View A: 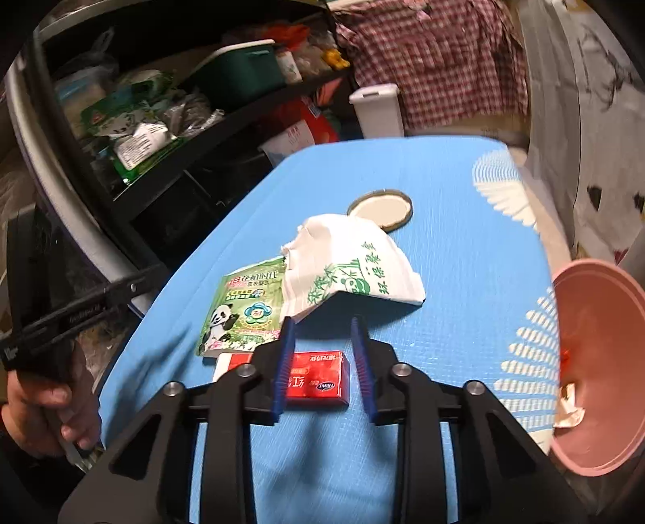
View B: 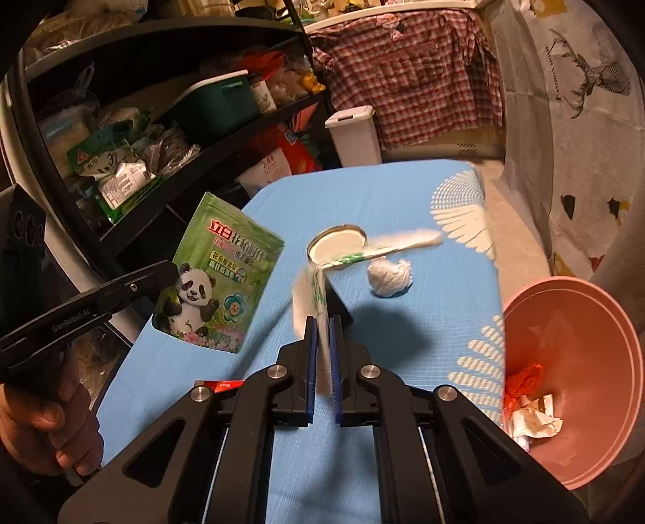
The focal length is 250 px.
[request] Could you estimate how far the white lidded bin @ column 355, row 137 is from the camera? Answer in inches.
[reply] 36.2
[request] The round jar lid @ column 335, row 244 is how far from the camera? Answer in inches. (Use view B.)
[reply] 12.7
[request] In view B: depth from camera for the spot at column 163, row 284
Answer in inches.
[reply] 6.1
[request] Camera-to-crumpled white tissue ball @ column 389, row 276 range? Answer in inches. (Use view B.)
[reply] 8.9
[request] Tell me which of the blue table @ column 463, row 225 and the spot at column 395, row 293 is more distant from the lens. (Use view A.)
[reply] blue table @ column 463, row 225
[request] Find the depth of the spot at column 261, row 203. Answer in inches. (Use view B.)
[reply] 19.7
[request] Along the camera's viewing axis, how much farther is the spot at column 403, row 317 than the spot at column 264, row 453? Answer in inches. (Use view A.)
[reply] 1.8
